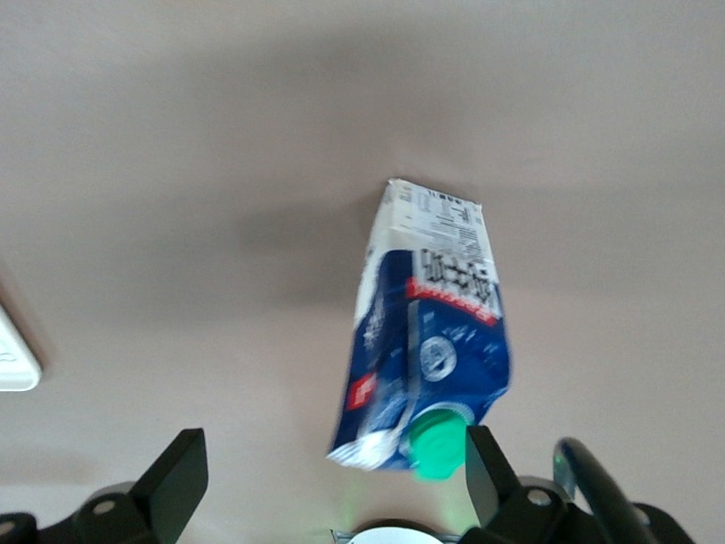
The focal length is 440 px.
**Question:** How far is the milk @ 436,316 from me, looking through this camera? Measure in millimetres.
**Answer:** About 202 mm

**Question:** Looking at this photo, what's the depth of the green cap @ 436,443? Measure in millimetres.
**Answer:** About 195 mm

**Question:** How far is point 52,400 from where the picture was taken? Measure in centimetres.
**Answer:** About 53.7 cm

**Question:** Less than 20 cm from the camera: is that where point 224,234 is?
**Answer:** No

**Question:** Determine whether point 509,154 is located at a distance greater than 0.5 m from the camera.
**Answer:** No

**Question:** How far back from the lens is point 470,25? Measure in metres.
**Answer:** About 0.285 m

